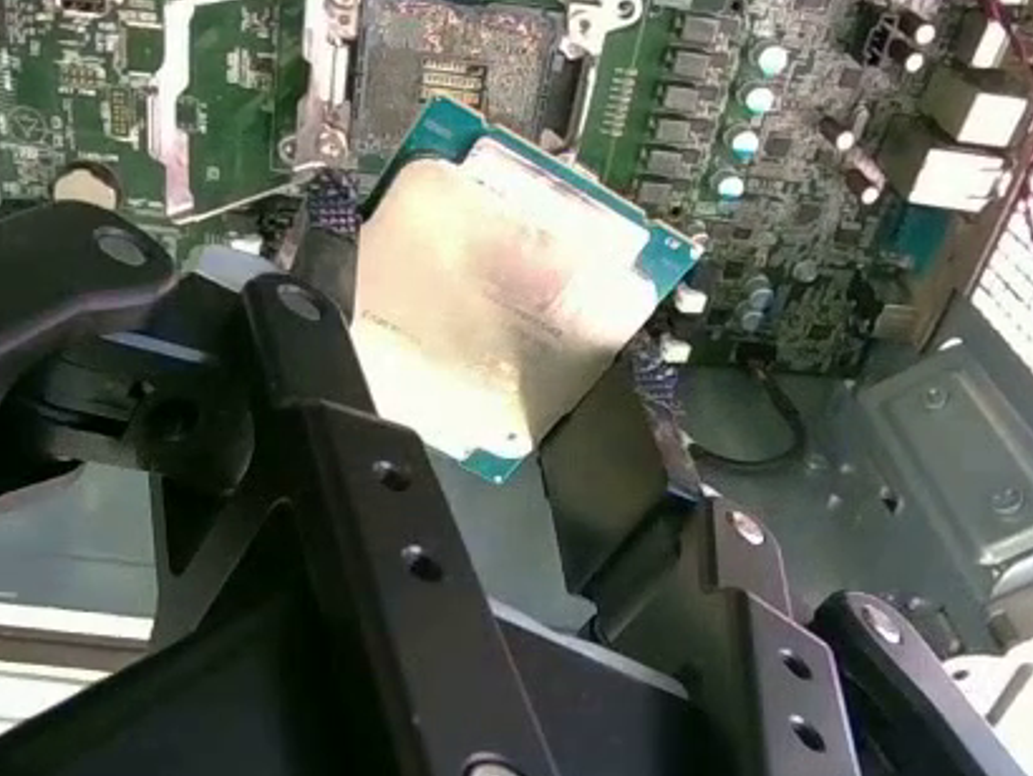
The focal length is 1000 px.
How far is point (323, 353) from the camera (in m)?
0.103
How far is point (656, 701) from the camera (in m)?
0.086
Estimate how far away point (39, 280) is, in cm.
9.4
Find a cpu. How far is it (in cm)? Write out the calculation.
Pixel: (515, 303)
Endpoints: (363, 217), (604, 370)
Apparent span = √((604 − 363)² + (370 − 217)²) = 285 px
Physical span ≈ 4.2 cm
Depth = focal length × physical span / apparent span = 1000 × 4.2 / 285 = 14.7 cm
